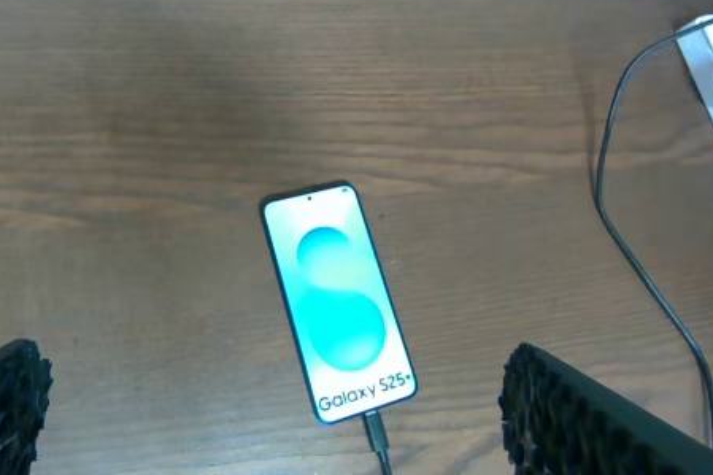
Euclidean distance, fingertips → the phone, in inches? Return JSON.
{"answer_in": 10.9}
